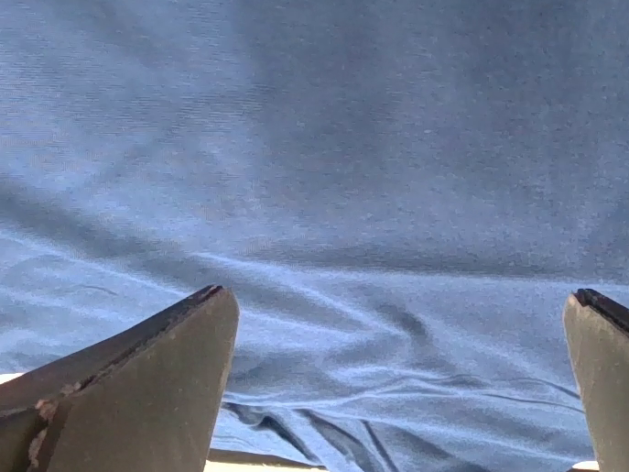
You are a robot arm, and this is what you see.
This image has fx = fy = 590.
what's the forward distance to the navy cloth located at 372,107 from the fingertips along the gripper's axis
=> Around 0.8 in to go.
